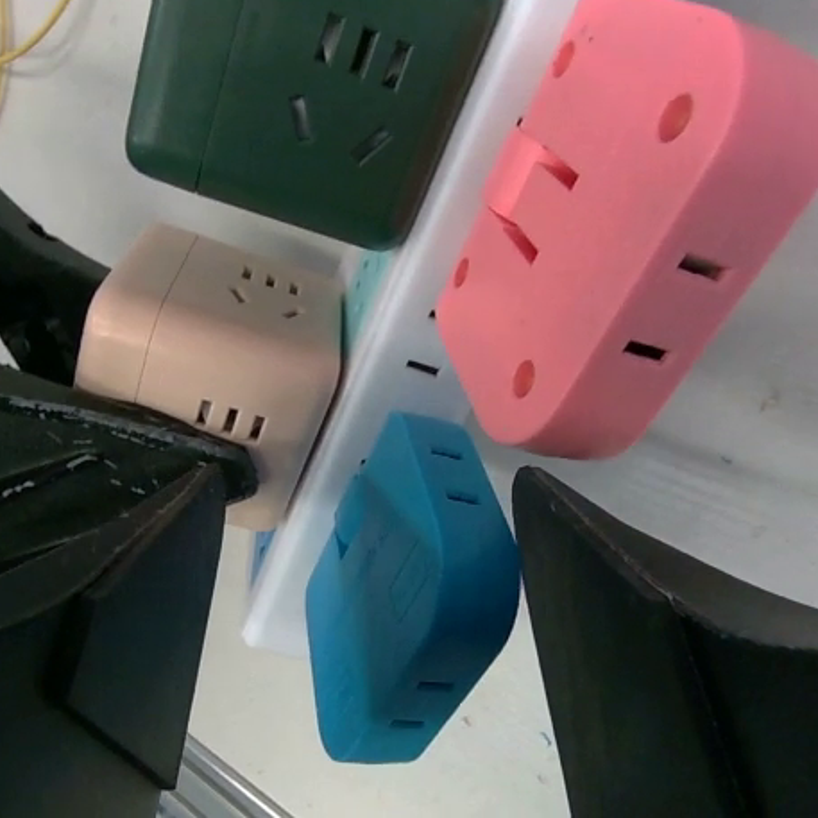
Question: The gripper tips — how far from the dark green cube adapter at [301, 83]? [mm] Tell me briefly.
Answer: Around 80mm to the dark green cube adapter at [301, 83].

Question: Does the TCP fall short of the long white plastic power strip at [398, 362] after 10mm along its heading?
Answer: yes

Question: What is the lateral distance, with direction, from the gripper tips to the pink plastic plug at [668, 154]? [mm] Answer in a sentence.
Answer: I'd say 39mm to the right.

Question: What's the sideways correction so the jaws line up with the long white plastic power strip at [398, 362]? [mm] Tell me briefly.
Answer: Roughly 7mm to the right.

